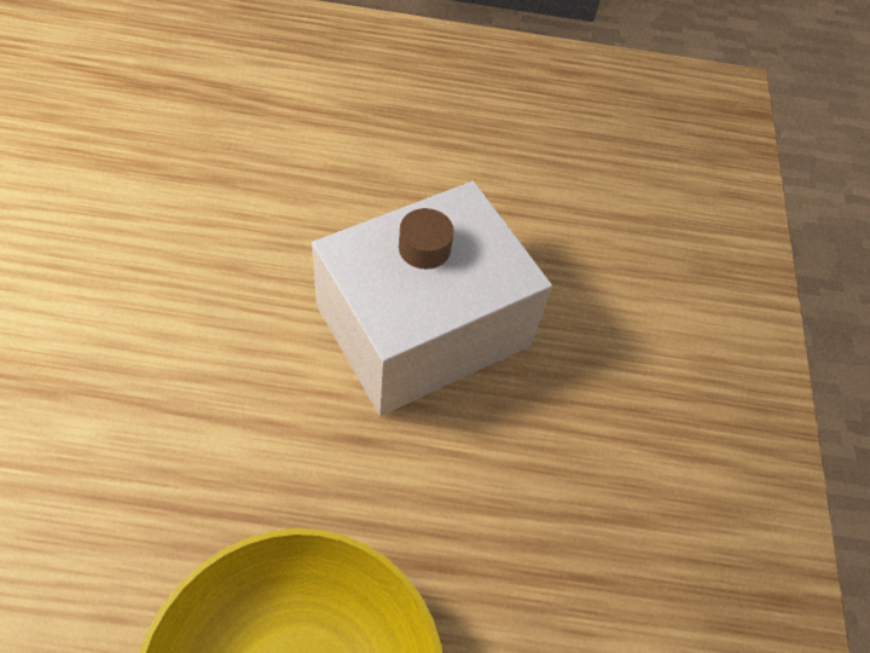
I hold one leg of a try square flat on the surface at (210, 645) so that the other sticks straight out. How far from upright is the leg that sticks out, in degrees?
40
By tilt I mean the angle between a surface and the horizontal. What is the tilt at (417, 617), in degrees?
66
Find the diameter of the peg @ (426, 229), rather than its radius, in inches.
1
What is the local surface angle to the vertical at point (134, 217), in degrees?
90
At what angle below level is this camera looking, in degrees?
58
